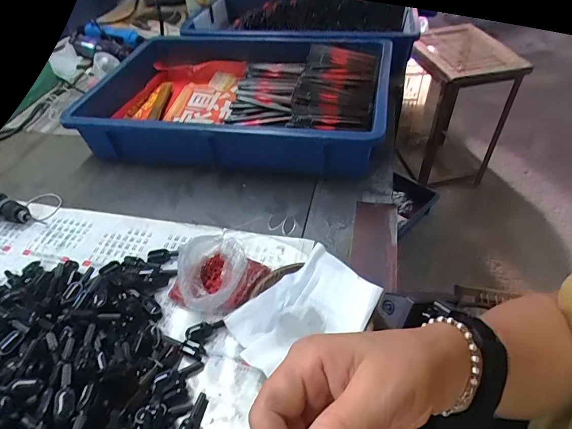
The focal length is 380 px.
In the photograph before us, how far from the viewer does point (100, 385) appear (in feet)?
0.974

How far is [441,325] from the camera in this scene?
259mm

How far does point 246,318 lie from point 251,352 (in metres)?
0.034

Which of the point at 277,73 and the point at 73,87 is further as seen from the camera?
the point at 73,87

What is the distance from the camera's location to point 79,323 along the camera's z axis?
0.339m

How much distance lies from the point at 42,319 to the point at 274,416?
0.271 m

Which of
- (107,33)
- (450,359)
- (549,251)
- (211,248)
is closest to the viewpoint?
(450,359)

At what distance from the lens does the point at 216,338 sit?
35.5 cm

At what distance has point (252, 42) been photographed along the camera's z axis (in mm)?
714

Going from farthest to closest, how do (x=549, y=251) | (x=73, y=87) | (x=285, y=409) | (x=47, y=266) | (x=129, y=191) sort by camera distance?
(x=549, y=251) > (x=73, y=87) > (x=129, y=191) > (x=47, y=266) > (x=285, y=409)

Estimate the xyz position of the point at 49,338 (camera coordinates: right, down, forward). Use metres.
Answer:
(-0.208, 0.109, 0.336)

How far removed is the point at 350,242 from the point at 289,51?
0.446m

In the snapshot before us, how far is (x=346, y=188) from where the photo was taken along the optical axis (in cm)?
47.3

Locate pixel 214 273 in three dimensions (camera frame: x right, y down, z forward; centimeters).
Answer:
(-7.5, 6.1, 40.0)

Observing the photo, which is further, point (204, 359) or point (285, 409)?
point (204, 359)

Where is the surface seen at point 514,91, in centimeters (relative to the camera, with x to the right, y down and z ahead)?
(61.1, -32.9, 102.1)

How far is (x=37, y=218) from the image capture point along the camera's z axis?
493 mm

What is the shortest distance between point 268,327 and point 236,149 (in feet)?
0.767

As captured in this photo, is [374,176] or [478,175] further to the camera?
[478,175]

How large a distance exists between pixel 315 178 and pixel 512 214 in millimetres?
1072

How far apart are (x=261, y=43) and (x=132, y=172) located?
1.142 feet

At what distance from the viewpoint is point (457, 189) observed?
4.348 ft

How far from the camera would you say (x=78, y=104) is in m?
0.531
